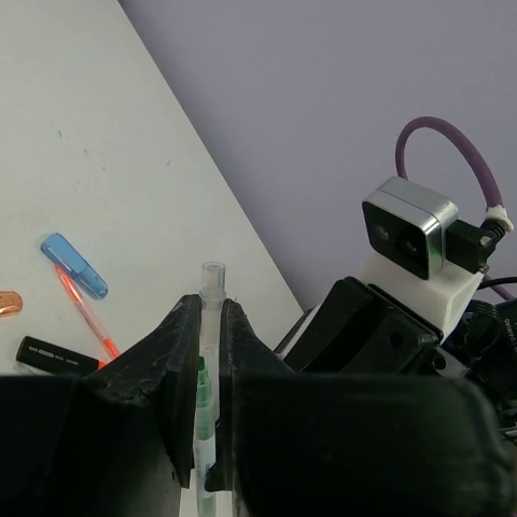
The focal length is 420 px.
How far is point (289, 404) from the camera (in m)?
0.03
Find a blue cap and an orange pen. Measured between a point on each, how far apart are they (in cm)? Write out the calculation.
Blue cap: pixel (56, 247), depth ≈ 43.5 cm
Orange pen: pixel (68, 282), depth ≈ 43.7 cm
Gap in the image plane ≈ 3.8 cm
Depth gap = 43.7 − 43.5 = 0.2 cm
Total distance = √(gap in the image plane² + depth gap²) = √(3.8² + 0.2²) = 3.8 cm
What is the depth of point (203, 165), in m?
0.73
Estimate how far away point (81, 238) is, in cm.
47.7
